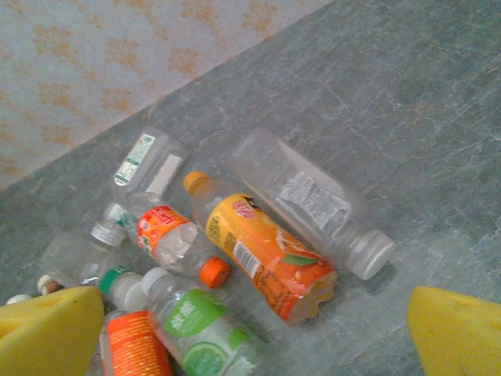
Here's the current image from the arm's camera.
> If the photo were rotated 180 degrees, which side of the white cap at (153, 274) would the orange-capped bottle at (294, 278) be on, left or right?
Left
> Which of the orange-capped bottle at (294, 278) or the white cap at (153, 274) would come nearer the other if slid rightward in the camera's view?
The white cap
